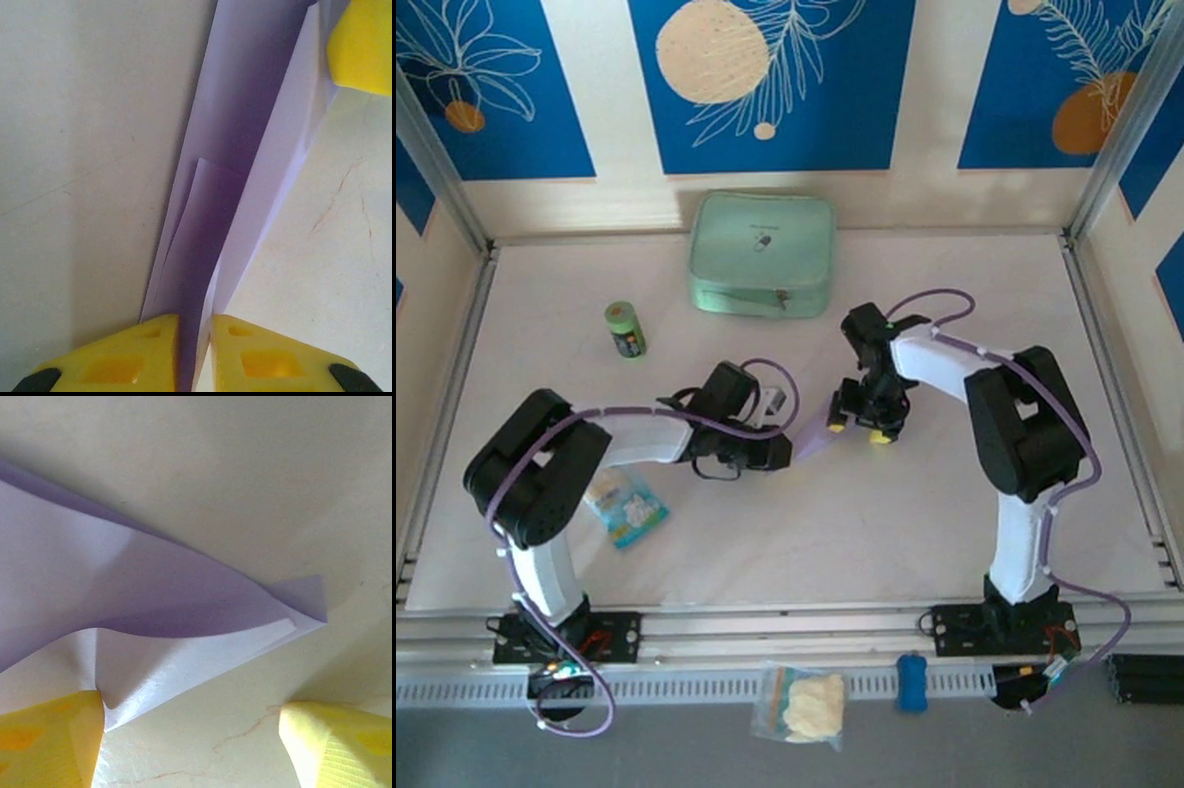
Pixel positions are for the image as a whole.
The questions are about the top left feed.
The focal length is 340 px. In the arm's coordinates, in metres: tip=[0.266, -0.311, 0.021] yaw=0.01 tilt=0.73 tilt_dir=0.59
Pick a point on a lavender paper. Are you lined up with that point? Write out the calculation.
Lavender paper: at (236, 154)
Where the gripper would land if lowered straight down: (187, 327)
Error right in the image ≈ 0.017 m
Error up in the image ≈ 0.049 m
Image right, in the arm's axes = (cos(yaw), sin(yaw)) = (cos(0.01), sin(0.01)) = (1.000, 0.010)
Image up, in the arm's axes = (-sin(yaw), cos(yaw)) = (-0.010, 1.000)
Move = error right · image right + error up · image up = 0.017 · (1.000, 0.010) + 0.049 · (-0.010, 1.000) = (0.017, 0.049) m
Target = tip + move = (0.266, -0.311) + (0.017, 0.049) = (0.283, -0.262) m
Length of the move = √(0.017² + 0.049²) = 0.052 m
Lined up (within 0.02 m)? 0.052 ≥ 0.02, so no
